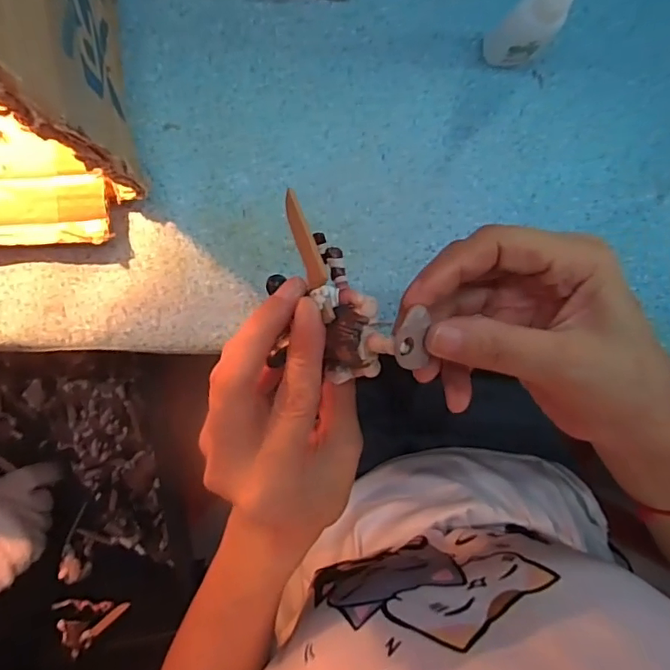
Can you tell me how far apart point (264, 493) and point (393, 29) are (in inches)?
10.40

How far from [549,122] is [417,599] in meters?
0.287

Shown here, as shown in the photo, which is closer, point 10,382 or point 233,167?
point 233,167

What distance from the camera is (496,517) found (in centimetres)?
43.5

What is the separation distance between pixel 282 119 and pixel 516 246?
17.2cm

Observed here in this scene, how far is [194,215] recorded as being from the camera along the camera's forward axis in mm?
298

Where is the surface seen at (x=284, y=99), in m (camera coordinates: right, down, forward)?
(-0.030, -0.138, 0.296)

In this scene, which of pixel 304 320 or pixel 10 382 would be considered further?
pixel 10 382

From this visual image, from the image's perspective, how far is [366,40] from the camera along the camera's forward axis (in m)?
0.297

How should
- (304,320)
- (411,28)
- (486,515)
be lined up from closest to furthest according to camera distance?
(304,320)
(411,28)
(486,515)

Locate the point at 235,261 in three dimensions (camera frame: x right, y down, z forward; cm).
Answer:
(-5.8, -4.5, 30.5)

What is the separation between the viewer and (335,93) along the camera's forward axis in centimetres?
29.9

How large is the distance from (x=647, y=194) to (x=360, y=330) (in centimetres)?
23.3

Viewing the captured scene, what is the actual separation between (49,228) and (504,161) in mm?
266

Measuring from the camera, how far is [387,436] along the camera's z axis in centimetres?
51.2

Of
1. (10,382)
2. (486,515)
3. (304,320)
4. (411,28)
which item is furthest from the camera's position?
(10,382)

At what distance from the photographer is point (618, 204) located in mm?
318

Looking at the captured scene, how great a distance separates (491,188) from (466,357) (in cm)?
16.4

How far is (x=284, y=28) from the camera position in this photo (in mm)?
293

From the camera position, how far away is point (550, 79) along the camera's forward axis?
310 millimetres

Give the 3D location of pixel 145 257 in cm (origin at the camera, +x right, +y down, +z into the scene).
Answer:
(-10.9, -4.6, 29.7)

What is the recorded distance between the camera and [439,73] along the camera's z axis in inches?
11.95

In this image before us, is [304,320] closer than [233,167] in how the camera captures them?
Yes
